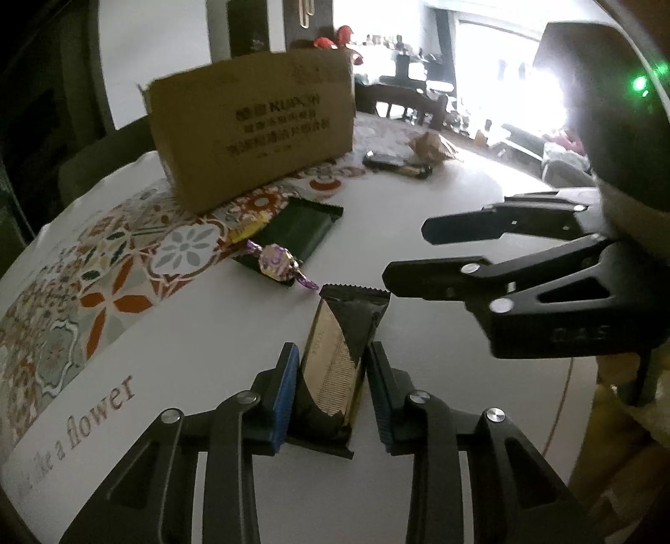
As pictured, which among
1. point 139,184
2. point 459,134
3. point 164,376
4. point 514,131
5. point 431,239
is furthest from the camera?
point 514,131

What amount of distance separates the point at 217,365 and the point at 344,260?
0.114 m

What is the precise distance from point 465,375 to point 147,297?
9.23 inches

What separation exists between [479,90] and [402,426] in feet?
16.056

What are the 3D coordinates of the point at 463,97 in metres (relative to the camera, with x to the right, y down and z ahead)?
(2.249, -3.196, 3.089)

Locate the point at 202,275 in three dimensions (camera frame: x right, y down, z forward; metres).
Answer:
(-0.101, -0.007, 0.183)

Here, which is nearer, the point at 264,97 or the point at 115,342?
the point at 115,342

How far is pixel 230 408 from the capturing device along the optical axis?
72 millimetres

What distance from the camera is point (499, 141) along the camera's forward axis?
1786mm

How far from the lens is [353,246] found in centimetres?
19.9

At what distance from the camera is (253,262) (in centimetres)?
17.4

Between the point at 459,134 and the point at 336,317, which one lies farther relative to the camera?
the point at 459,134

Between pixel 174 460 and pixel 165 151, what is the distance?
25.0 cm

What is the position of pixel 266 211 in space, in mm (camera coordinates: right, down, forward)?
(-63, -70, 237)

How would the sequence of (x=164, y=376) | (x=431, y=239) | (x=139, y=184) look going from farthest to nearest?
(x=139, y=184)
(x=431, y=239)
(x=164, y=376)

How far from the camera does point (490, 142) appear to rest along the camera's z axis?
5.182 feet

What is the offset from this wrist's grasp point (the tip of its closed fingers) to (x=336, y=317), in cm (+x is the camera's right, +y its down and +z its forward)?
(0.3, -1.7, 0.3)

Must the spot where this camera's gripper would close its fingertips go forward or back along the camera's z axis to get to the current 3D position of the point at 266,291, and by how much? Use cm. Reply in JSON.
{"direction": "forward", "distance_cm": 4.1}

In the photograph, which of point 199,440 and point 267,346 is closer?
point 199,440

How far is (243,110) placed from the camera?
0.193 meters

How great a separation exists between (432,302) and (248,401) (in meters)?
0.130

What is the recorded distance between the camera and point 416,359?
13.6 centimetres

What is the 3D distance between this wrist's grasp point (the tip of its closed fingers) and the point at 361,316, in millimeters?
24

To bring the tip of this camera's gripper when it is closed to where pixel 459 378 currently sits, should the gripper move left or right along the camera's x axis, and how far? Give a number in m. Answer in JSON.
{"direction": "right", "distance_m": 0.072}

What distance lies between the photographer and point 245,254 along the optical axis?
0.616ft

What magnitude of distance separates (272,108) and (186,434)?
272 millimetres

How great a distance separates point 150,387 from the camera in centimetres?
12.2
